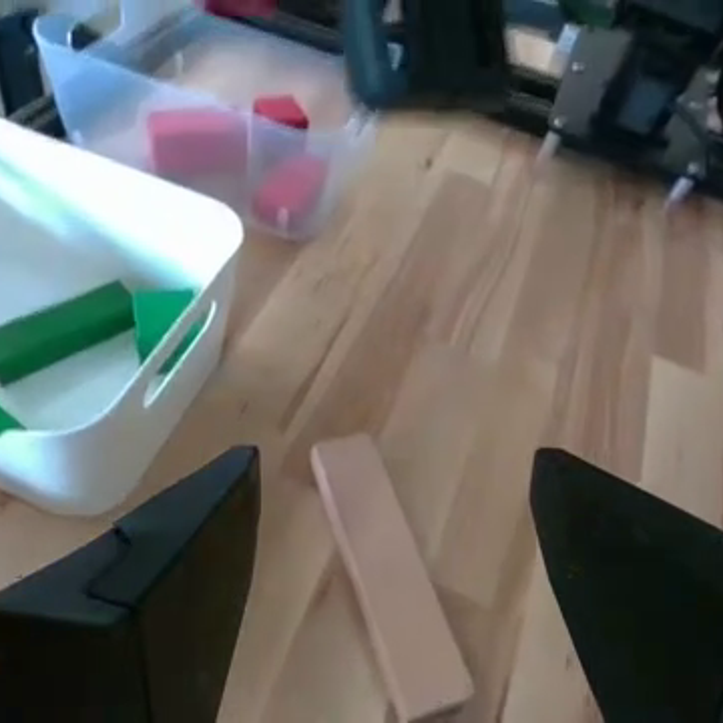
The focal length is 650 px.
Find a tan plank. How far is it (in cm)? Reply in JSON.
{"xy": [384, 573], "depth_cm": 27.1}
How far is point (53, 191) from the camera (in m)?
0.326
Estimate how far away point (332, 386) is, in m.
0.342
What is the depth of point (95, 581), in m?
0.062
